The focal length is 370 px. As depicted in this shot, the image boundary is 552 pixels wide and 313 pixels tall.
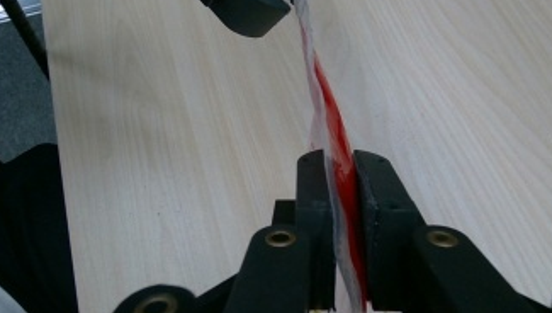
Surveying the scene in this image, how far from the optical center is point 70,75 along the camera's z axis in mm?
332

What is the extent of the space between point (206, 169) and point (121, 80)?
0.370 feet

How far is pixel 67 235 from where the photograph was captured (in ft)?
1.173

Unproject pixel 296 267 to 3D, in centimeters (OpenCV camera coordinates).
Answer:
(0.4, 1.9, 6.1)

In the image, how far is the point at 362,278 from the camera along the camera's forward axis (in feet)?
0.274

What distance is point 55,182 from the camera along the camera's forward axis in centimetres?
38.5

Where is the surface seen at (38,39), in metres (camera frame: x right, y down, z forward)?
(-0.199, -0.098, 0.328)

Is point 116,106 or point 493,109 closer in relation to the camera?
point 493,109

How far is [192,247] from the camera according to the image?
27.2cm

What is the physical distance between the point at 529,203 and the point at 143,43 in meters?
0.343

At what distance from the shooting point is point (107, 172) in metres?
0.298

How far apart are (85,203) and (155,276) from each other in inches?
3.15

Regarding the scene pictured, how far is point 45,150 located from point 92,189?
0.175 m

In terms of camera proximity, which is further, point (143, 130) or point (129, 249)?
point (143, 130)

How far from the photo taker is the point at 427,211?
0.264m

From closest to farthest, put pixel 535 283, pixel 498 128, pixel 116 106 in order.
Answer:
pixel 535 283, pixel 498 128, pixel 116 106

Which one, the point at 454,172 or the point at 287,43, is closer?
the point at 454,172

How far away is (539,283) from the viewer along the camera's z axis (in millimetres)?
240

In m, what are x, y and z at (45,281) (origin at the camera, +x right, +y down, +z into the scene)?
(-0.203, 0.111, 0.344)

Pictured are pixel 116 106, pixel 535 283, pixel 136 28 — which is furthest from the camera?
pixel 136 28

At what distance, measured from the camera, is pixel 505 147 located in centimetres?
27.5

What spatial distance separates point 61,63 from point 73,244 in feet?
0.525

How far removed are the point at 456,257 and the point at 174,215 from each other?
245 millimetres
